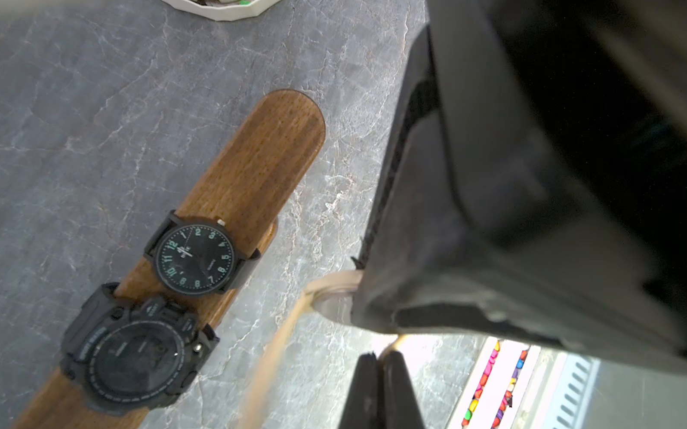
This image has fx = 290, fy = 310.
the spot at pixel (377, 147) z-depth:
11.5 inches
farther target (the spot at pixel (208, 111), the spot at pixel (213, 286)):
the spot at pixel (208, 111)
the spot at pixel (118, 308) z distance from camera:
6.2 inches
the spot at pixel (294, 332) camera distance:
10.3 inches
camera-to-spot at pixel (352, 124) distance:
11.5 inches
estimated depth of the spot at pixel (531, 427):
10.8 inches
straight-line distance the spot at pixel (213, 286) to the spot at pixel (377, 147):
7.5 inches
